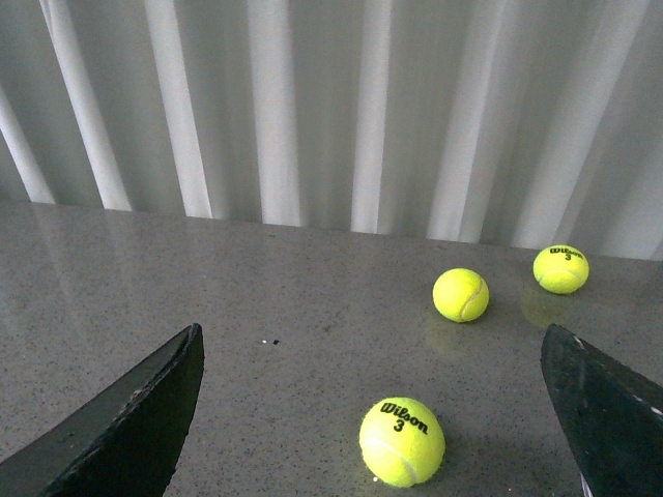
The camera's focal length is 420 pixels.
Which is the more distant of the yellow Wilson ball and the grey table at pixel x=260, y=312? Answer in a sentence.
Between the yellow Wilson ball and the grey table, the greater distance from the camera belongs to the grey table.
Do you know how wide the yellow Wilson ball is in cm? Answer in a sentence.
The yellow Wilson ball has a width of 6.8 centimetres.
